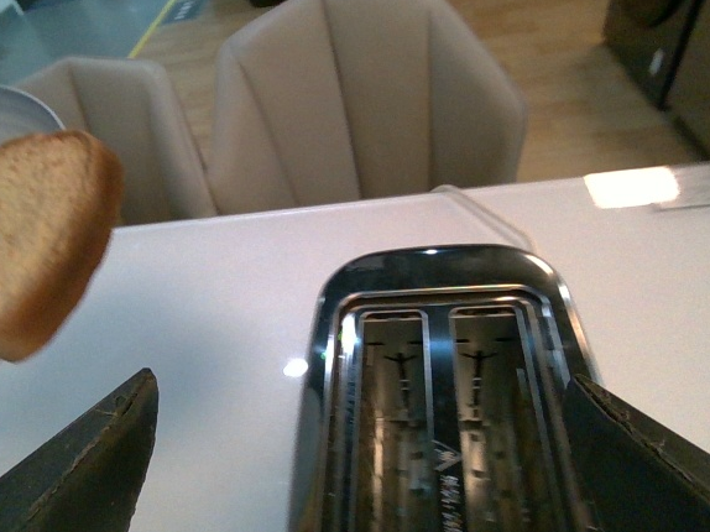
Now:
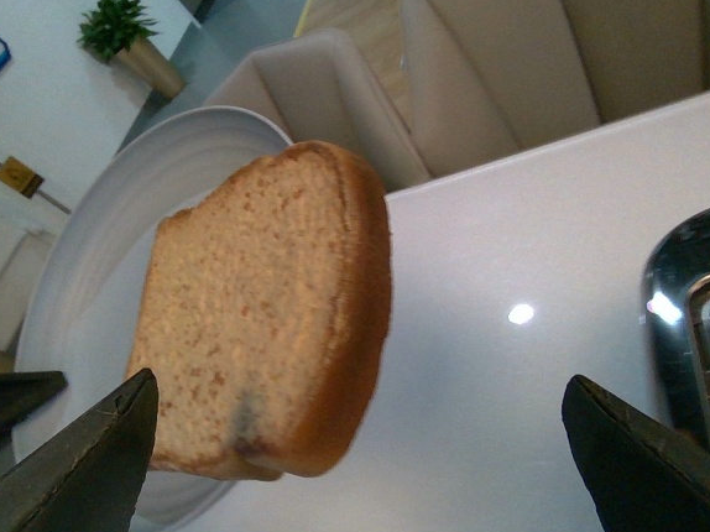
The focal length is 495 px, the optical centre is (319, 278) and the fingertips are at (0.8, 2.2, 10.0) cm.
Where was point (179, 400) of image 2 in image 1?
out of view
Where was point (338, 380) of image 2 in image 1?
[53, 285]
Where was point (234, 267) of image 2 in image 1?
out of view
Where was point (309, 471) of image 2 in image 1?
[16, 352]
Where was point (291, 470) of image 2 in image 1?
[1, 352]
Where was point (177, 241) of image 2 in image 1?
out of view
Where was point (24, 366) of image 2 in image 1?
out of view
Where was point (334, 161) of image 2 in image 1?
[89, 146]
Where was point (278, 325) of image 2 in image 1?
[15, 249]
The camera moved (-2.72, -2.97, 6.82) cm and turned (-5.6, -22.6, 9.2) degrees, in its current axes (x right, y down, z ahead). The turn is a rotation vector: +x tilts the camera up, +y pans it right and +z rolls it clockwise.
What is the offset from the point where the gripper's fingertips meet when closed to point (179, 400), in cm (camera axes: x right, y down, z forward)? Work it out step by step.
In image 1: out of view, so can't triangulate
Depth by eye ≈ 16.2 cm
Right of the camera = (x - centre x) * depth / focal length = (179 - 319) * 16.2 / 495 = -4.6 cm
Down from the camera = (y - centre y) * depth / focal length = (400 - 278) * 16.2 / 495 = 4.0 cm
From the fingertips = (right, down, depth) - fingertips = (-4.6, 4.0, 16.2) - (0.8, 2.2, 10.0) = (-5.4, 1.8, 6.2) cm
Between the fingers? no
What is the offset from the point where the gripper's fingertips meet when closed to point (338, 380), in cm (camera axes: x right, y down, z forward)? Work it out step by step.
In image 1: (53, 285)
Lens distortion: small
Corrected for the turn = (53, 285) rotated by (5.6, 22.6, -9.2) degrees = (270, 261)
Disparity in y = 261 - 380 = -119 px
Pixels from centre = 261 - 278 = -17 px
Depth = (focal length * move down - pixels from centre * move ahead) / disparity = (495 * (-2.97) - (-17) * 6.82) / (-119) = (-1470.15 - (-115.94)) / (-119) = -1354.21 / (-119) = 11.4 cm
Right of the camera = (x - centre x) * depth / focal length = (338 - 319) * 11.4 / 495 = 0.4 cm
Down from the camera = (y - centre y) * depth / focal length = (380 - 278) * 11.4 / 495 = 2.3 cm
From the fingertips = (right, down, depth) - fingertips = (0.4, 2.3, 11.4) - (0.8, 2.2, 10.0) = (-0.4, 0.1, 1.4) cm
Between the fingers? maybe
